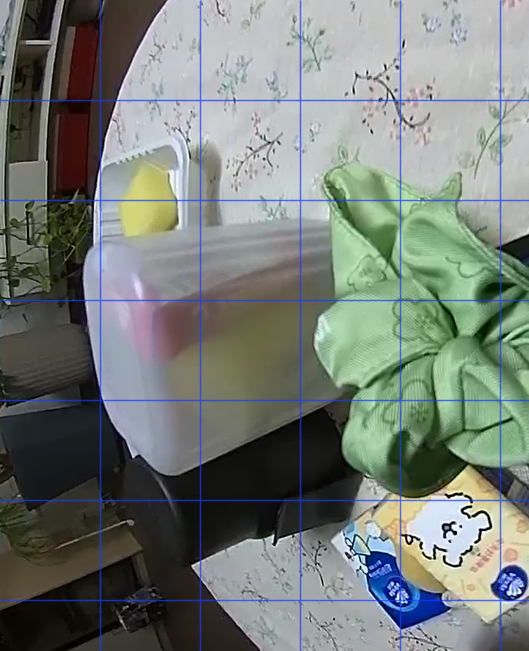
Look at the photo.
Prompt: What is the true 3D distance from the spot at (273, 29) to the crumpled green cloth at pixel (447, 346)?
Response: ~27.2 cm

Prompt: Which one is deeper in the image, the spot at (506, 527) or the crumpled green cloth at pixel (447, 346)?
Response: The spot at (506, 527) is the more distant one.

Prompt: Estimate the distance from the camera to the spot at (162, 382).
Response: Roughly 19.4 cm.

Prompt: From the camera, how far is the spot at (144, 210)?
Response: Looks like 39.3 cm.

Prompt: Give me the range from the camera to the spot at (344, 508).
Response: Somewhere near 28.8 cm.

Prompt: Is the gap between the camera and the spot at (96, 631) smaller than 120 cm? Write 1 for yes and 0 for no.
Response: 0

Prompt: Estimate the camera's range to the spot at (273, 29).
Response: Around 27.5 cm.

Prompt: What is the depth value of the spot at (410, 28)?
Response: About 19.9 cm from the camera.

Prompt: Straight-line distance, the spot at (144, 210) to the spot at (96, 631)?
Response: approx 278.5 cm

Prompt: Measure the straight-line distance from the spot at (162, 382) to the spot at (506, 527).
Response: ~14.7 cm

